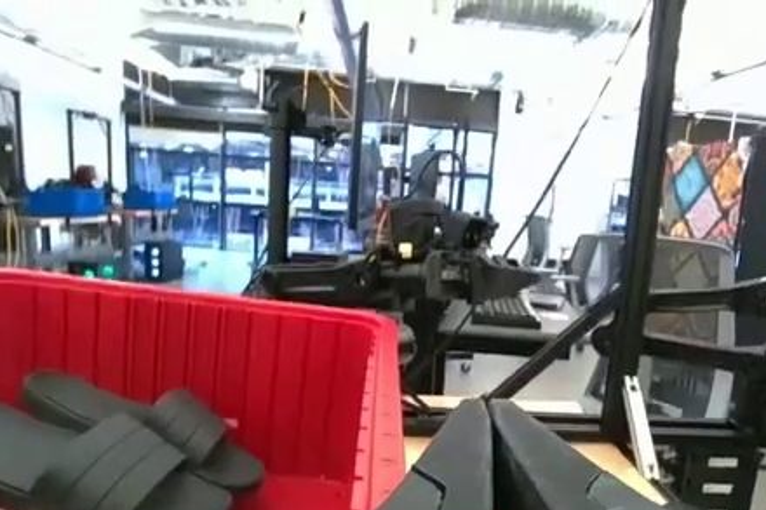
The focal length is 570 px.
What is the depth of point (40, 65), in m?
5.050
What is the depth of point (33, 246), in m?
4.257
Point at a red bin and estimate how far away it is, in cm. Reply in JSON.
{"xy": [286, 364], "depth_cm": 62.3}
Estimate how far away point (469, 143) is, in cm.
524.3
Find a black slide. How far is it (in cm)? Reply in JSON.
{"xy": [67, 401], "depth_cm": 50.4}
